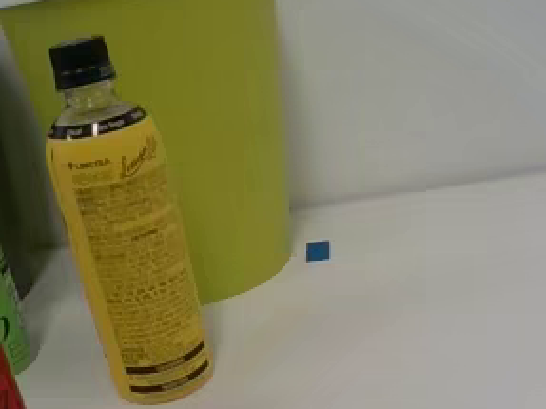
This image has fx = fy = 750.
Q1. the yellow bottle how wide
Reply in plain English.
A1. Somewhere near 2.4 inches.

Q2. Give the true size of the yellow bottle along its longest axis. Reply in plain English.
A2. Probably 8.1 inches.

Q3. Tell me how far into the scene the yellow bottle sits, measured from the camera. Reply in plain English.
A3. It's 15.0 inches away.

